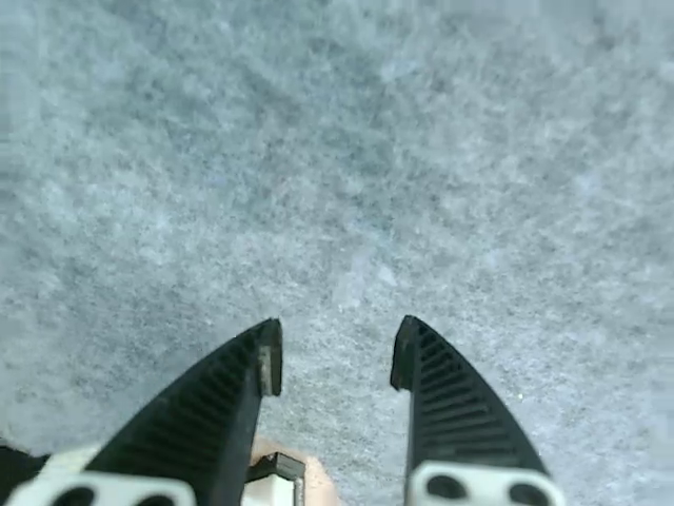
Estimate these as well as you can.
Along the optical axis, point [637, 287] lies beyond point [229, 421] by 53 millimetres.
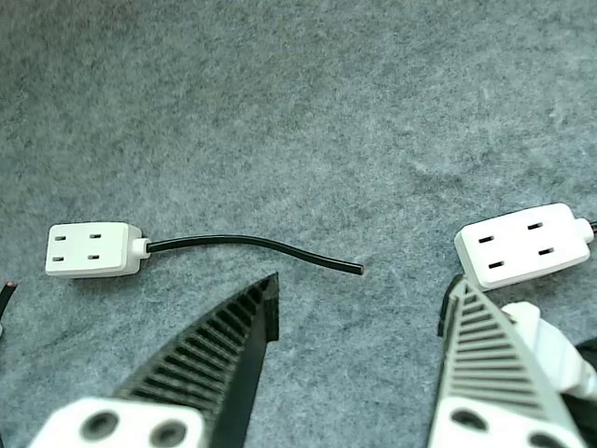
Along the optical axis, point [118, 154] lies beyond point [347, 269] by 45 millimetres.
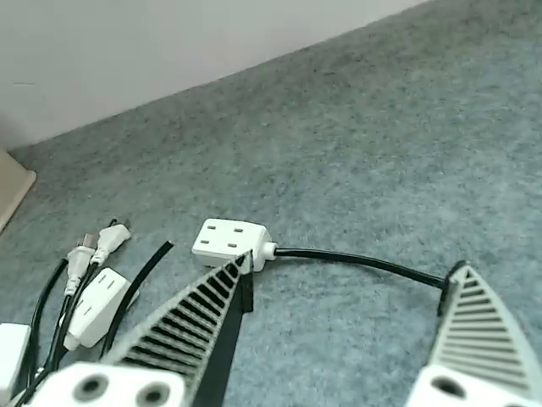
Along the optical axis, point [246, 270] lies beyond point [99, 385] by 47 millimetres.
